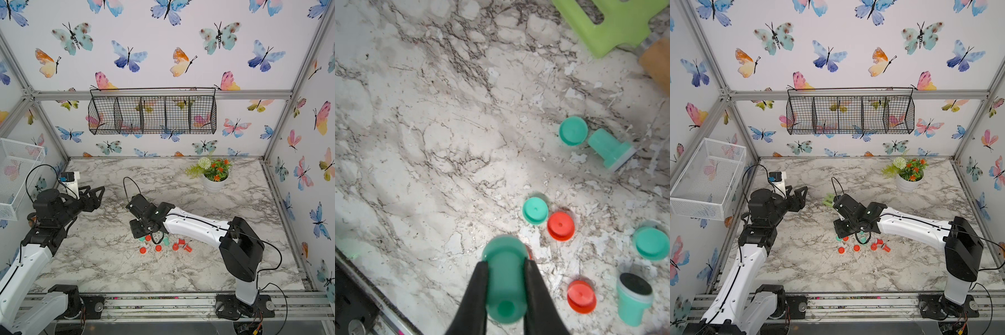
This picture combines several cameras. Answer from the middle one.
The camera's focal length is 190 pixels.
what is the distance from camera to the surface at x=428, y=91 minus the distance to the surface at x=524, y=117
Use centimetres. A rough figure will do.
~3 cm

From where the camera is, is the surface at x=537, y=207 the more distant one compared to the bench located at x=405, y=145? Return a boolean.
false

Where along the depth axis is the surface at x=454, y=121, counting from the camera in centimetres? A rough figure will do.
~23 cm

